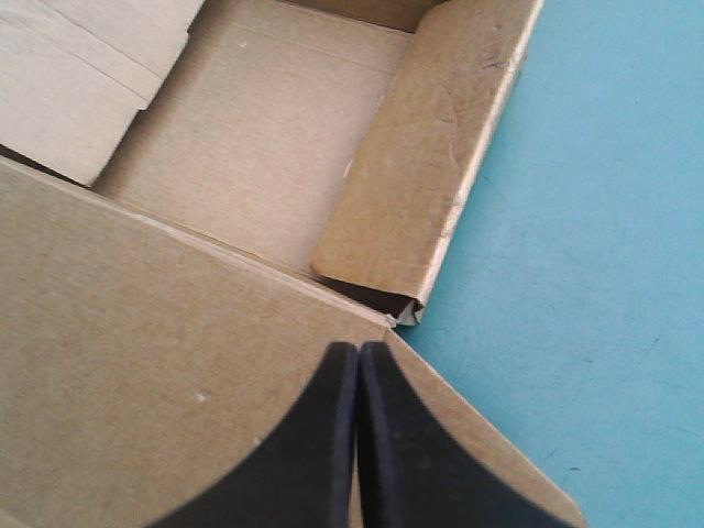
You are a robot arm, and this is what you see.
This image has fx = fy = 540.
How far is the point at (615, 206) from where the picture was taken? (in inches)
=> The point at (615, 206) has a depth from the camera of 12.6 in.
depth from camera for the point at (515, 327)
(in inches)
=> From the look of it, the point at (515, 327) is 12.2 in from the camera.
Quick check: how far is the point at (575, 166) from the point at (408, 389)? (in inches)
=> The segment joining the point at (575, 166) and the point at (408, 389) has a length of 10.8 in.
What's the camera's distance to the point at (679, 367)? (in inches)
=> Along the camera's viewing axis, the point at (679, 367) is 11.5 in out.
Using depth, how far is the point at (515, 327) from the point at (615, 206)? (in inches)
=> The segment joining the point at (515, 327) and the point at (615, 206) has a length of 3.7 in.
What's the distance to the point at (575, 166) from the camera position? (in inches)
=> Looking through the camera, the point at (575, 166) is about 13.0 in away.
